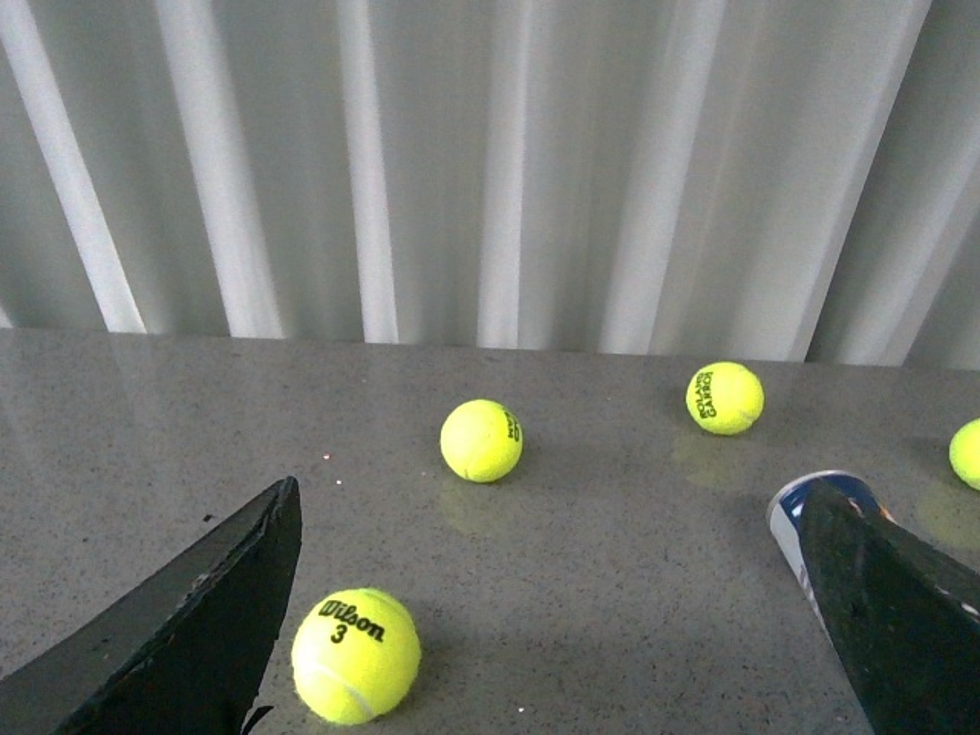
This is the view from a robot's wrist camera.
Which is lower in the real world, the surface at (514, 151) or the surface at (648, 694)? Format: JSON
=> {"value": "surface at (648, 694)"}
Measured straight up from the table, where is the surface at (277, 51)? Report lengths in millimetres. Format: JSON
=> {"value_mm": 298}
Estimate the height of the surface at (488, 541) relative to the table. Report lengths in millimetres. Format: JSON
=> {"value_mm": 0}
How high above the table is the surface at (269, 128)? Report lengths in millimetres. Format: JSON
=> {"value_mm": 230}
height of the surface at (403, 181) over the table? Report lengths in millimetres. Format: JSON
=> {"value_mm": 189}
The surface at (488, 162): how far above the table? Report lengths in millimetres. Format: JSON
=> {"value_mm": 210}
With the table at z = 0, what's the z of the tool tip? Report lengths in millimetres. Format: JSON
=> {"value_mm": 273}
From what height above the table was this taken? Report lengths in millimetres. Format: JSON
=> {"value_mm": 343}
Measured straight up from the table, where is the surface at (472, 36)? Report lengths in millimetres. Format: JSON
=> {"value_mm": 320}
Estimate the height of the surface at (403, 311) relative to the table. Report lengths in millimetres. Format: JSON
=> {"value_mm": 43}
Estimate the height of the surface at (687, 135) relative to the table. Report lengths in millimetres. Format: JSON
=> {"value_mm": 250}
